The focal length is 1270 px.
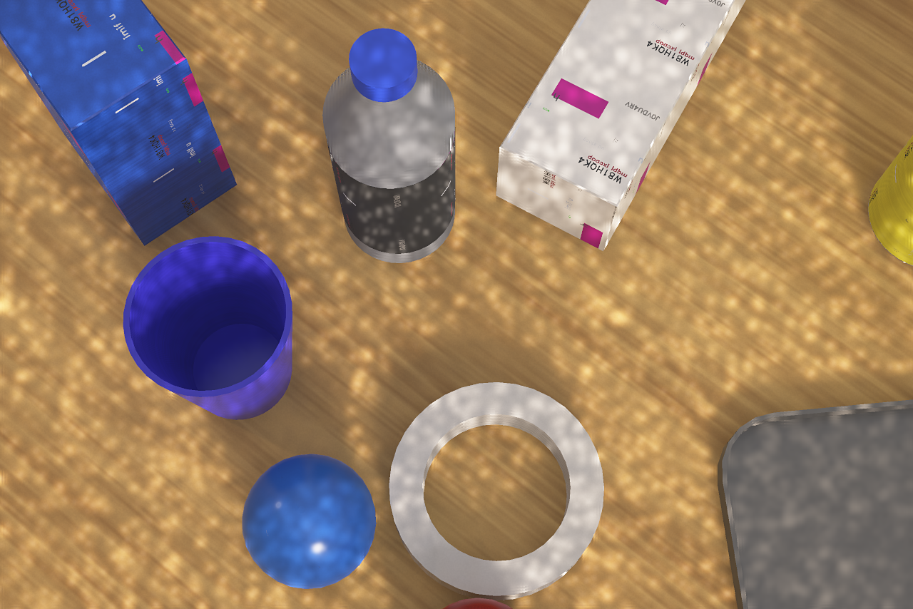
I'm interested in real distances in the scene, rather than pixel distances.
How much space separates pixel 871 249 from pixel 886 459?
0.397ft

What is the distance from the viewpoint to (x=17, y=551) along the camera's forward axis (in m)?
0.67

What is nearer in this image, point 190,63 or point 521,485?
point 521,485

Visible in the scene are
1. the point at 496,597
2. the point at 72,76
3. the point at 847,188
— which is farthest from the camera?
the point at 847,188

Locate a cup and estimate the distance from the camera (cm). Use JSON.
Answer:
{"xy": [213, 326], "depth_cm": 69.3}

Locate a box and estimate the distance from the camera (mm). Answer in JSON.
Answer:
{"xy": [122, 104], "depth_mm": 590}

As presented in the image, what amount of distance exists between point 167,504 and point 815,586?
0.34 meters

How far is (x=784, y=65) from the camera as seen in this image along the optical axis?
0.76m

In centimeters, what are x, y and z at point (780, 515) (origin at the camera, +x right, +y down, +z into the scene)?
(17.1, 11.1, 66.8)

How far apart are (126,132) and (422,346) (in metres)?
0.20

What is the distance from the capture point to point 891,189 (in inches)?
26.91

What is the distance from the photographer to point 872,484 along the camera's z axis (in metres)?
0.67

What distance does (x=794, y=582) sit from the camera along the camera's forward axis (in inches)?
25.87

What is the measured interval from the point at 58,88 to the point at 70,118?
0.66 inches

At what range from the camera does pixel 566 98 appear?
67.6 centimetres

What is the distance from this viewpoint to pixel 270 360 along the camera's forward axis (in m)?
0.60

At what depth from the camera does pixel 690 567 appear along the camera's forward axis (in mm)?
663

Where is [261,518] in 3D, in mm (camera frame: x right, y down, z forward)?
(-94, 103, 611)

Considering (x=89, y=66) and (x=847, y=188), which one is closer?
(x=89, y=66)
